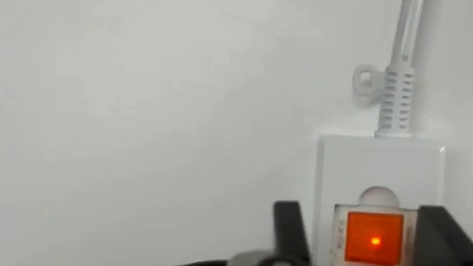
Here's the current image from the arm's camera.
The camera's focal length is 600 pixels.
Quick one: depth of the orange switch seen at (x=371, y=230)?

0.232 m

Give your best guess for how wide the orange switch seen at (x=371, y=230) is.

0.021 m

